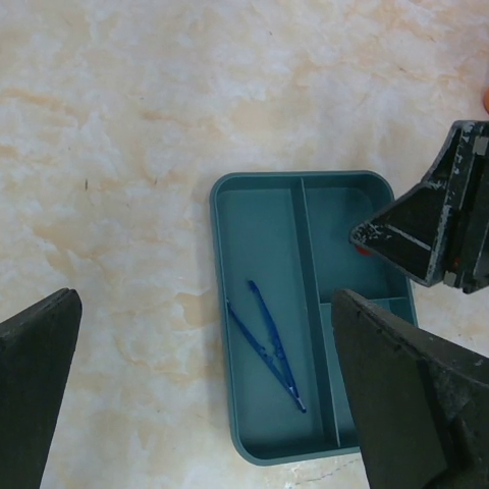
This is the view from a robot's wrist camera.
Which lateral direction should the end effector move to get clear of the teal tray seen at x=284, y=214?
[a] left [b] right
a
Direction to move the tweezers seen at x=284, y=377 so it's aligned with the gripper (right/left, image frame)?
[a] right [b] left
b
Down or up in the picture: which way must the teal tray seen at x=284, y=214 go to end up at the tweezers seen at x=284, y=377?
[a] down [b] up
a
